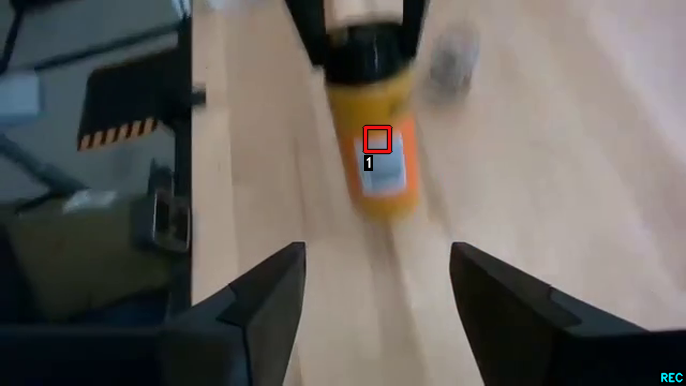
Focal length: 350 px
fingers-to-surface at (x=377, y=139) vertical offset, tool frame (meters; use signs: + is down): -0.019
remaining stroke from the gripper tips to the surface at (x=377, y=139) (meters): 0.083
